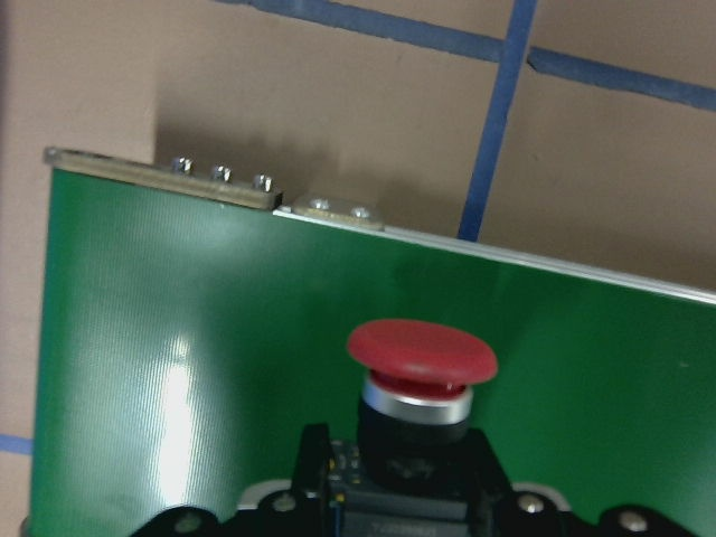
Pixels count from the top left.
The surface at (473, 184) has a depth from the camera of 0.247 m.
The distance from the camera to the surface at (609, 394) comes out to 0.197 m.
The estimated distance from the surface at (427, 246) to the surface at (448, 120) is 0.086 m.
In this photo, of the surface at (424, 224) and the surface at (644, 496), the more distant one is the surface at (424, 224).
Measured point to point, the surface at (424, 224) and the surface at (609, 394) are 0.109 m apart.
